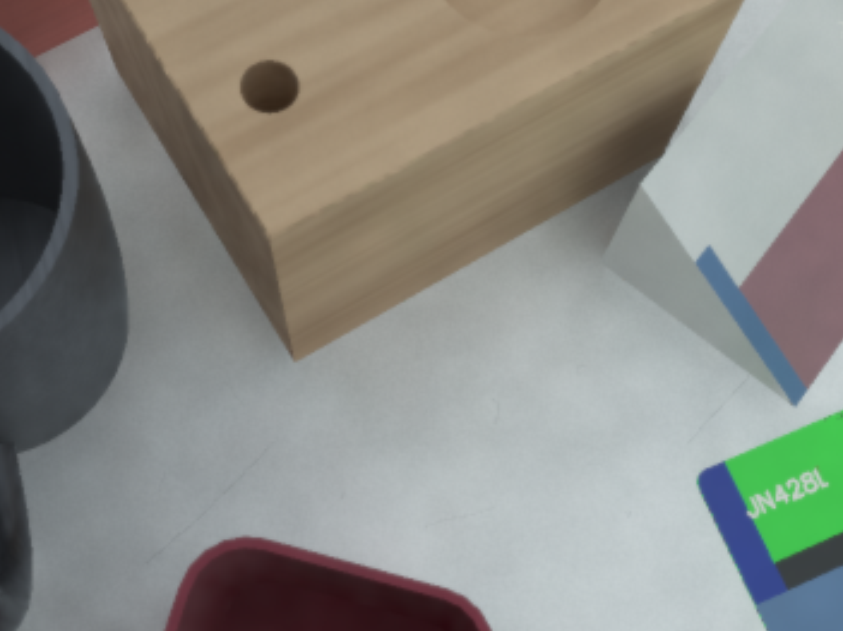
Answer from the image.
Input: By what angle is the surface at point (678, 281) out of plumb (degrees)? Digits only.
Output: 0
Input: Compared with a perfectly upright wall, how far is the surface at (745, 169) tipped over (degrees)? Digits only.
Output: 51
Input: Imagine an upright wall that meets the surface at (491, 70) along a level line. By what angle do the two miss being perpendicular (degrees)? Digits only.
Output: 0
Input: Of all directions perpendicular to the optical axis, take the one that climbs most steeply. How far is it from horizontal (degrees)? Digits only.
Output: 18
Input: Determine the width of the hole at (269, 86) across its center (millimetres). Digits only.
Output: 10
